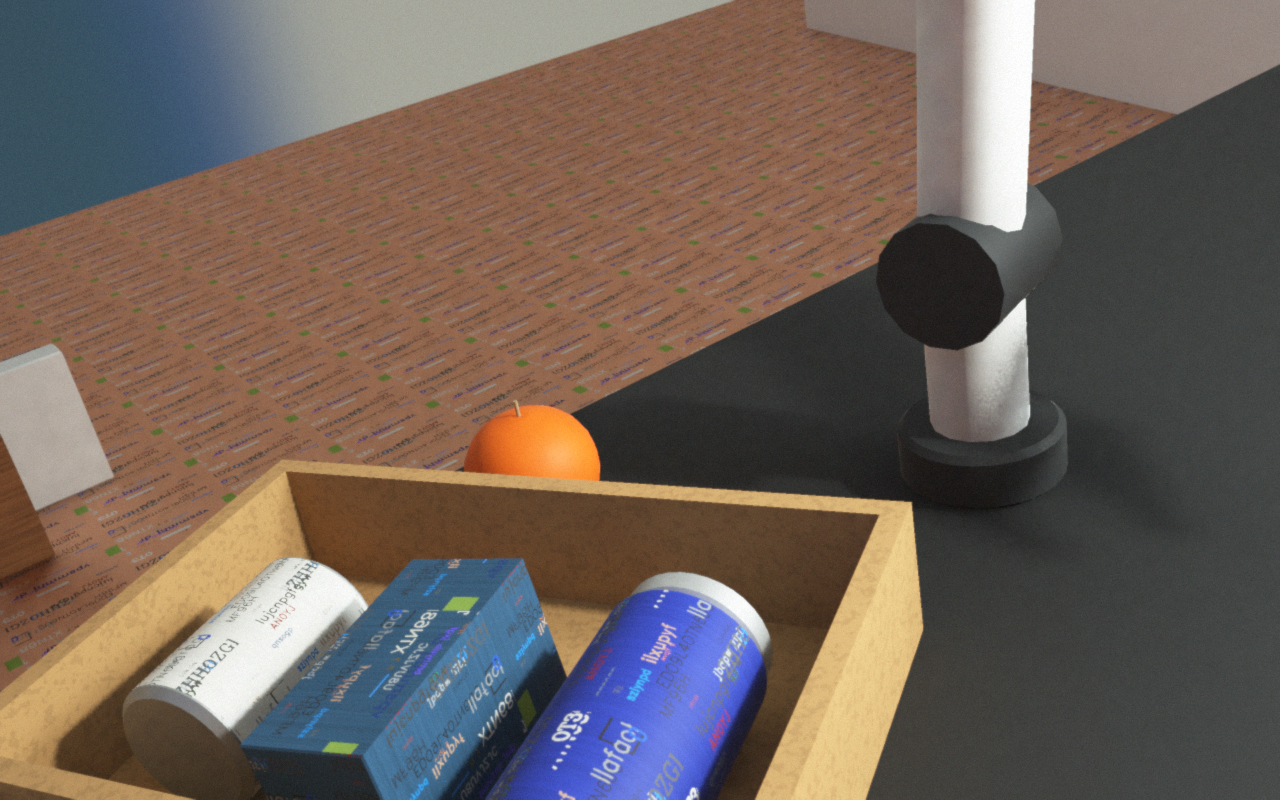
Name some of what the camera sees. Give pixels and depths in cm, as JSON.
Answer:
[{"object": "jar", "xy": [651, 701], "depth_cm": 49.3}, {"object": "can", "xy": [236, 678], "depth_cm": 57.3}]

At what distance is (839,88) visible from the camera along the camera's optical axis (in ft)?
14.257

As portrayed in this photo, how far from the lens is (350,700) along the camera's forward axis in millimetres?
514

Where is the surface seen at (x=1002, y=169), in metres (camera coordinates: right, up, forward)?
(0.184, 0.117, 0.637)

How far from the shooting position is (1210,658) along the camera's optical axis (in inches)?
22.52

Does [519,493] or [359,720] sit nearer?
[359,720]

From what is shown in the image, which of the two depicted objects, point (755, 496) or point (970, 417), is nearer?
point (755, 496)

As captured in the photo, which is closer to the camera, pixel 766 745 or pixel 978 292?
pixel 766 745

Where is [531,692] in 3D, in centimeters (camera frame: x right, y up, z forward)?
(-5.0, -13.5, 58.0)

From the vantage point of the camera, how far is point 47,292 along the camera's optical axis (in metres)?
3.823

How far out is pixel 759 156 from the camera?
12.410 ft

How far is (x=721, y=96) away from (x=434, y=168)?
1070mm

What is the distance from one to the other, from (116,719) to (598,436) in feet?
1.191

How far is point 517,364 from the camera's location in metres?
2.706

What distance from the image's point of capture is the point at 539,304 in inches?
118.23

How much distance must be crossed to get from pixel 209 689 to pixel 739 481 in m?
0.348

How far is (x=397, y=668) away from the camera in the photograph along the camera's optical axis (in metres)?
0.526

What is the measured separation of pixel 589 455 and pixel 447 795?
0.267 m
